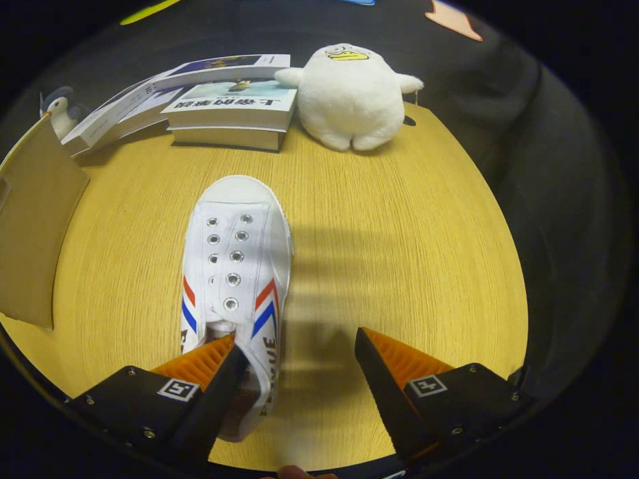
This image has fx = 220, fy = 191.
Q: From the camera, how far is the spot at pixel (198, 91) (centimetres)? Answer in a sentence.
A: Looking through the camera, the spot at pixel (198, 91) is about 22.4 centimetres away.
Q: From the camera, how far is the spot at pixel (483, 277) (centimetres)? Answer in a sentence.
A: Looking through the camera, the spot at pixel (483, 277) is about 22.5 centimetres away.
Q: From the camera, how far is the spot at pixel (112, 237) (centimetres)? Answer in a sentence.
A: Looking through the camera, the spot at pixel (112, 237) is about 18.5 centimetres away.
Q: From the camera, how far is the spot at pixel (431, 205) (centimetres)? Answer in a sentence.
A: Looking through the camera, the spot at pixel (431, 205) is about 26.4 centimetres away.
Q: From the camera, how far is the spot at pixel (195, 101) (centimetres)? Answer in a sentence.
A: Looking through the camera, the spot at pixel (195, 101) is about 20.8 centimetres away.
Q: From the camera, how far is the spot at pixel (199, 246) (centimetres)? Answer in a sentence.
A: Looking through the camera, the spot at pixel (199, 246) is about 14.4 centimetres away.
